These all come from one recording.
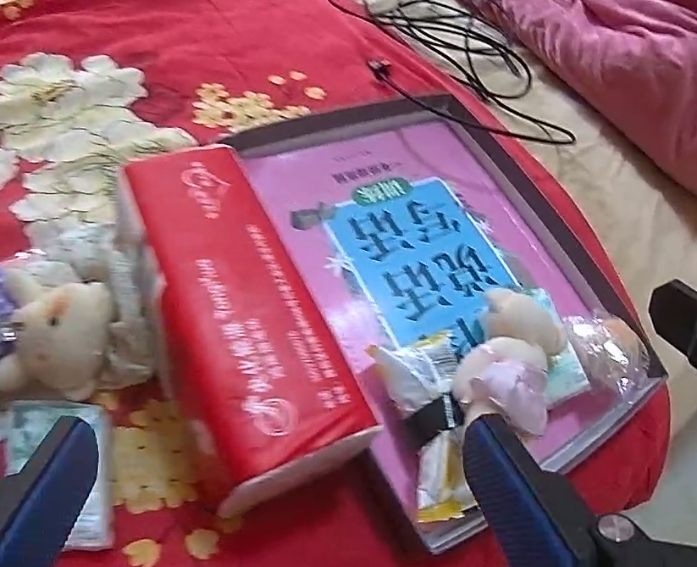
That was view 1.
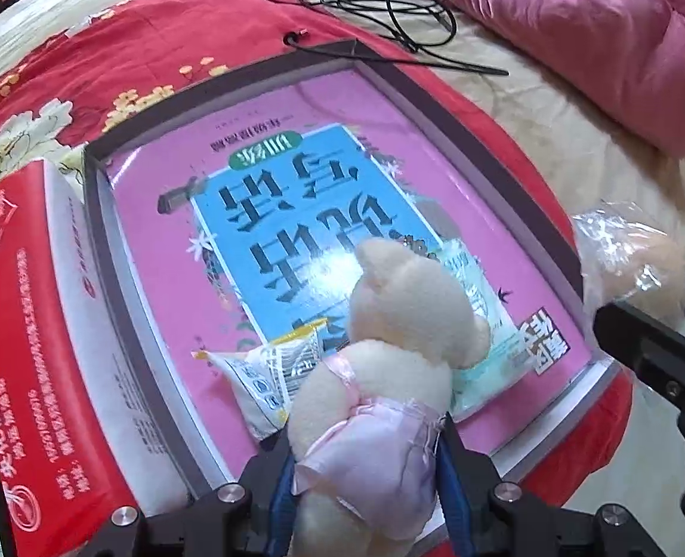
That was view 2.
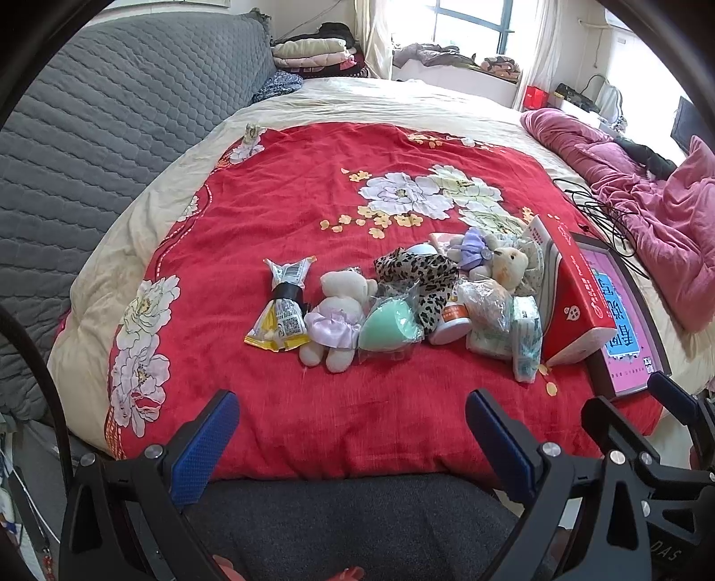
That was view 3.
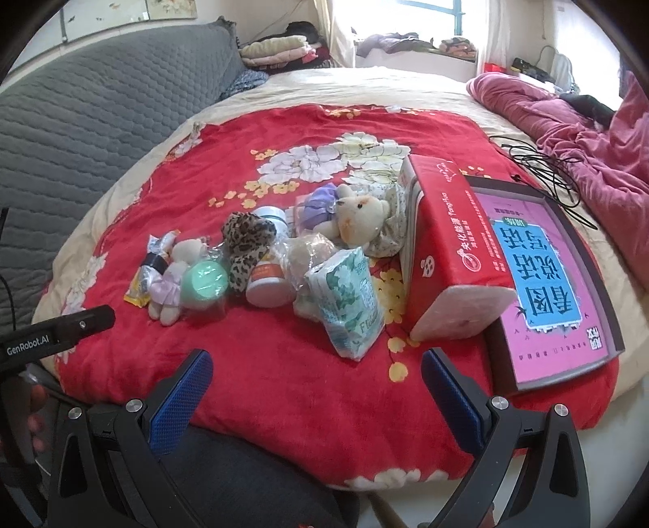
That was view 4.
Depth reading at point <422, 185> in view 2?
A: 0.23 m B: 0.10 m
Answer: A
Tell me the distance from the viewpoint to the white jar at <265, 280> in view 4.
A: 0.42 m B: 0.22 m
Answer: B
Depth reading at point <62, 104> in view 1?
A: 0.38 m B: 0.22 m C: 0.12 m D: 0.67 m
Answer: A
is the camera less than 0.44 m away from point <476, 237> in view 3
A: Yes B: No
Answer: A
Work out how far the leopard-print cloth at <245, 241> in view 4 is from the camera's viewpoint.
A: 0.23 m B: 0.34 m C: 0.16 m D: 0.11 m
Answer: A
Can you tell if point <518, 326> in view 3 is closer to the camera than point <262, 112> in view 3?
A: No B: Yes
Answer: B
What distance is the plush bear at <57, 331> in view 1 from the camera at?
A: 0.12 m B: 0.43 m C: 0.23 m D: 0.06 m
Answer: C
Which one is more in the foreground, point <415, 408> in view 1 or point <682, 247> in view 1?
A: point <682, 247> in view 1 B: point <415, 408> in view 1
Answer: B
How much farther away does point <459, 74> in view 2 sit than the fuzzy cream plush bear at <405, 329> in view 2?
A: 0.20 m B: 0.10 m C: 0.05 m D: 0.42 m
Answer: A
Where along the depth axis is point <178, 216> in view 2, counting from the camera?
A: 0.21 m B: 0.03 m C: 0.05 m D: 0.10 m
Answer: A
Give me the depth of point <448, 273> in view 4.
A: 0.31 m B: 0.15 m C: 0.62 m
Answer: B
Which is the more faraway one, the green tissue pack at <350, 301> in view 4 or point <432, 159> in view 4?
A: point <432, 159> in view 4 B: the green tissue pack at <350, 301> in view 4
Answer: A
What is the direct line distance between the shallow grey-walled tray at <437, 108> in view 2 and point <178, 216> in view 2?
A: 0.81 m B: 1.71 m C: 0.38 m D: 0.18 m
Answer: D
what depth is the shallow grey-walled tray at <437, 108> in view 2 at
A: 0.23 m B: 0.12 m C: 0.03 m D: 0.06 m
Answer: A
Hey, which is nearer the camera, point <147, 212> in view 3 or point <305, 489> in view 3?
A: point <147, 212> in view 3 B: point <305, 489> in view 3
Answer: B
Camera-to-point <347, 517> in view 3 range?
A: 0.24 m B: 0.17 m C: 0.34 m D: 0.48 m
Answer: B
